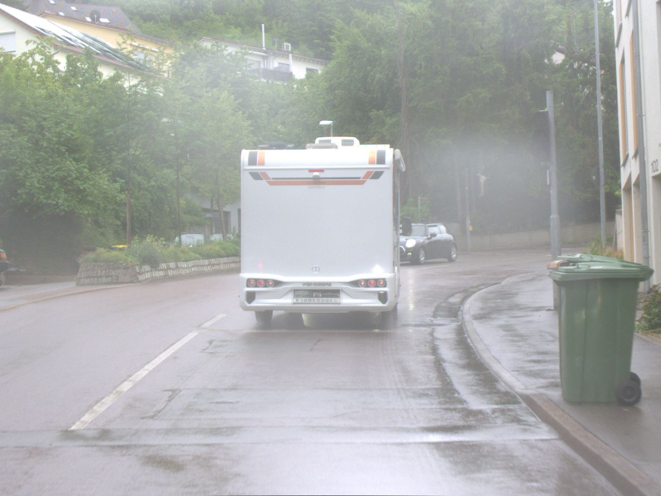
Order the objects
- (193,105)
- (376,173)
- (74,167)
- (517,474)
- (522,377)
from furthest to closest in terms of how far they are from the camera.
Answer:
(74,167) → (193,105) → (376,173) → (522,377) → (517,474)

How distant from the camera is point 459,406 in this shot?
11796 millimetres

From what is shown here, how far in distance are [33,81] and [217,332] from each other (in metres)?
50.4

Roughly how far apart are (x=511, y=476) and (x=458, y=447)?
121 centimetres

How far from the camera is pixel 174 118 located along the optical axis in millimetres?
37989

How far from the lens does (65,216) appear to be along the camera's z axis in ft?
192

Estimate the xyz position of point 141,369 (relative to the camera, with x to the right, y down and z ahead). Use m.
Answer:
(-2.01, 1.28, 15.07)

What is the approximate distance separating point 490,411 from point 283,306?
334 inches

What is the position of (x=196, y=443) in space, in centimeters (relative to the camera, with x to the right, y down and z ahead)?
(-93, 135, 982)

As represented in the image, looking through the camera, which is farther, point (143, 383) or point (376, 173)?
point (376, 173)

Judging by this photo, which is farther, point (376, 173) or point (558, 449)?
point (376, 173)

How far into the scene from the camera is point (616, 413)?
10.6 meters

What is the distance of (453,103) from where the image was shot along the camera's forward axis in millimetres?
61195

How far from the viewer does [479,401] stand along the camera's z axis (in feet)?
38.8

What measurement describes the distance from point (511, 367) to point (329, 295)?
5462 mm

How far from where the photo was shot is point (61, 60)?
237 ft

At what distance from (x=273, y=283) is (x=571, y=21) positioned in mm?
47548

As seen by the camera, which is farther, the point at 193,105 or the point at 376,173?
the point at 193,105

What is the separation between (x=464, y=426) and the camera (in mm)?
10692

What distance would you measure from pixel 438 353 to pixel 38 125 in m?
44.7

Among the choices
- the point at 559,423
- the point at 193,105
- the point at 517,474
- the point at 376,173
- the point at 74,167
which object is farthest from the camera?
the point at 74,167

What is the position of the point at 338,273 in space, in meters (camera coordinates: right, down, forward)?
(0.11, 0.35, 19.91)

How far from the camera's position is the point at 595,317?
1072cm
